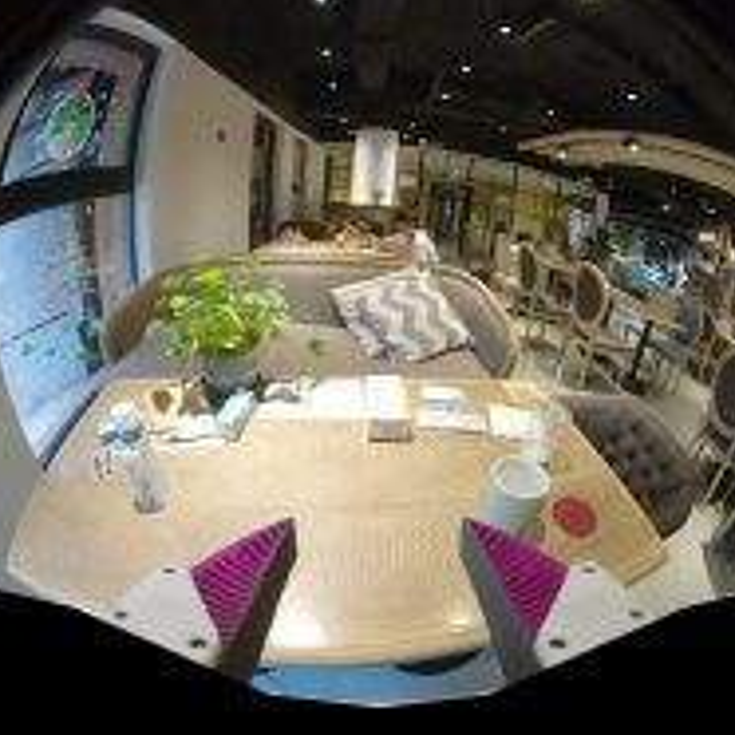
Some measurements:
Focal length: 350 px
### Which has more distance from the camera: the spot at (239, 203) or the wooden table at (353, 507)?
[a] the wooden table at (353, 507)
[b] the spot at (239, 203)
b

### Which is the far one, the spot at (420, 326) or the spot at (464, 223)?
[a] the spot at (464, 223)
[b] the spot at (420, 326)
a

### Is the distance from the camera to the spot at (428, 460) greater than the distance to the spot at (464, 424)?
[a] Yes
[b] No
b

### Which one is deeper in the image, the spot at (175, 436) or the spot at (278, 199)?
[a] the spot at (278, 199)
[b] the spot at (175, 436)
a

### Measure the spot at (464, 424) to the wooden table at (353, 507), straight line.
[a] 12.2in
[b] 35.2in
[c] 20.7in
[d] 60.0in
a

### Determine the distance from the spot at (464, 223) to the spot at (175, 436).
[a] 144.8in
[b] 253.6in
b

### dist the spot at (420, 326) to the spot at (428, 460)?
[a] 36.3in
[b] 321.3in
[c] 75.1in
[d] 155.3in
a

